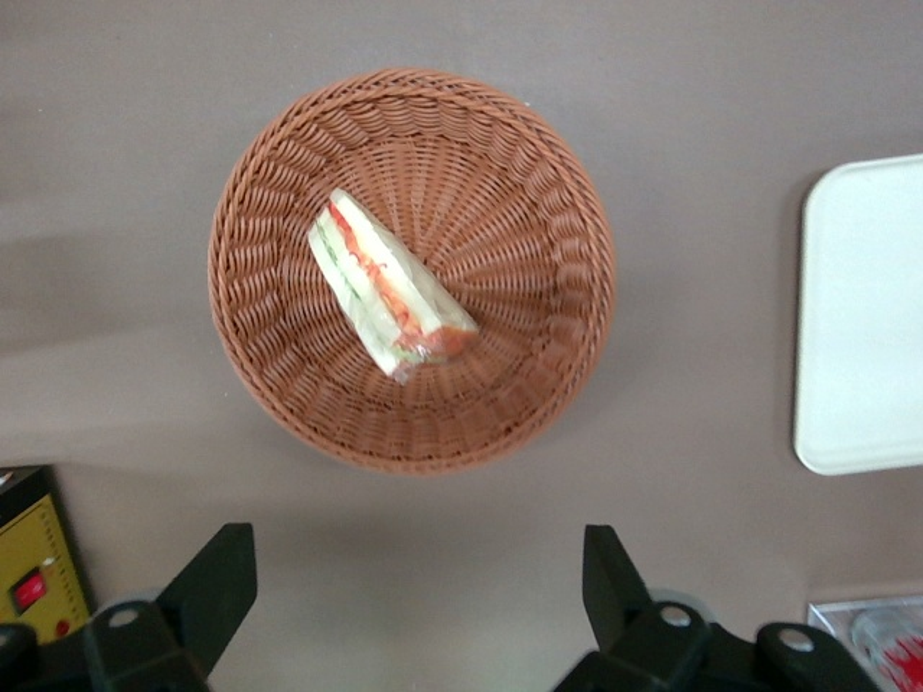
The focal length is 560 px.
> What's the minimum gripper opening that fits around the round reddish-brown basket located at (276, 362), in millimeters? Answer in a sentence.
For the round reddish-brown basket located at (276, 362), the width is 288 mm.
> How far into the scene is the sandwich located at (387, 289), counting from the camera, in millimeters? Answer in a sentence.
In camera coordinates, the sandwich located at (387, 289) has a depth of 352 mm.
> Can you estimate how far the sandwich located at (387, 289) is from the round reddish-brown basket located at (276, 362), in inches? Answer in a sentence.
As the crow flies, the round reddish-brown basket located at (276, 362) to the sandwich located at (387, 289) is 5.5 in.
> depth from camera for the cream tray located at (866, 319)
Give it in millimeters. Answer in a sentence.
The range from the camera to the cream tray located at (866, 319) is 465 mm.
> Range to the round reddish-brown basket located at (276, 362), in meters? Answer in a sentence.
Looking through the camera, the round reddish-brown basket located at (276, 362) is about 0.438 m away.
